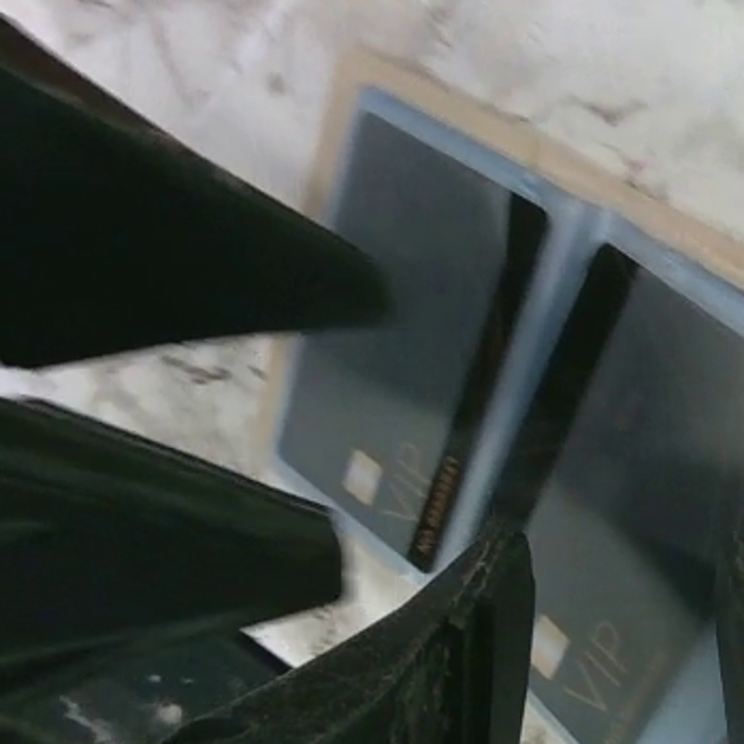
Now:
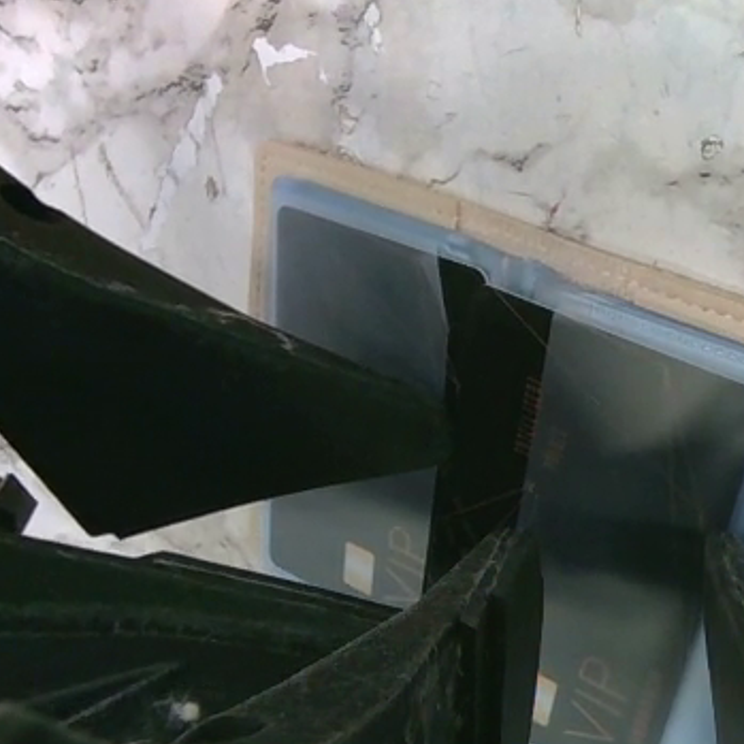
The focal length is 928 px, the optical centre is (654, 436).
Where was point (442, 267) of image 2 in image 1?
[512, 201]
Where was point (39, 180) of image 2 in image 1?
[79, 41]
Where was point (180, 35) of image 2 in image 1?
out of view
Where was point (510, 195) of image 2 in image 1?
[596, 144]
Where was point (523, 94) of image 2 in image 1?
[629, 53]
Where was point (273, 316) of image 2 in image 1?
[327, 220]
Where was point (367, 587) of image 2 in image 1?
[369, 499]
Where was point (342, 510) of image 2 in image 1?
[357, 420]
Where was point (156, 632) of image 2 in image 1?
moved
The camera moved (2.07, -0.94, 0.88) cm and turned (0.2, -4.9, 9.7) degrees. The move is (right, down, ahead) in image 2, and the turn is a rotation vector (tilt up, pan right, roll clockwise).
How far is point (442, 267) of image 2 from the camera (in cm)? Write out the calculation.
Match in image 1: (512, 201)
Lens distortion: small
With the camera's turn undone = (512, 201) rotated by (-0.2, 4.9, -9.7) degrees = (555, 227)
Shift in x = 555 − 442 = 113 px
Pixels from centre = 555 − 654 = -99 px
Depth = (focal length × move right − pixels from centre × move ahead) ÷ shift = (928 × 2.07 − (-99) × 0.88) ÷ 113 = (1920.96 − (-87.12)) ÷ 113 = 2008.08 ÷ 113 = 17.8 cm
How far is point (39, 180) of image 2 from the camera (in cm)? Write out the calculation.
Match in image 1: (79, 41)
Lens distortion: too large to triangulate
Estimated depth ≈ 26.4 cm
